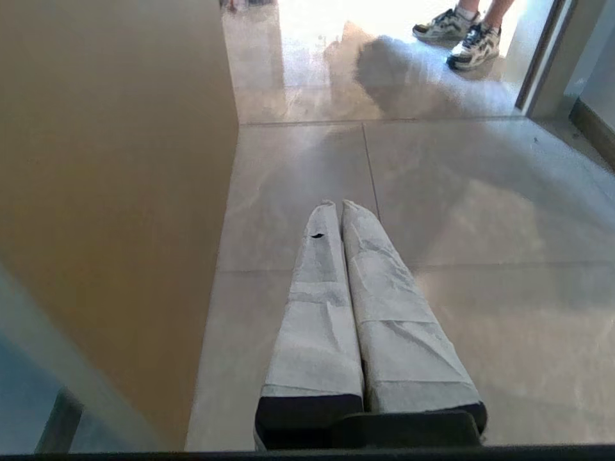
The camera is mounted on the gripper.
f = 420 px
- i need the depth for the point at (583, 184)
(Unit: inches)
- 44.8in
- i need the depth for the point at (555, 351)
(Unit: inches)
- 31.4in
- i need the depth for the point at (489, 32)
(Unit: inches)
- 63.5in
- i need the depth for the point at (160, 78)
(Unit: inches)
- 25.3in
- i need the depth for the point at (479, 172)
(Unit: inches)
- 46.7in
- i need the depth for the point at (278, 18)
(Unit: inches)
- 81.3in
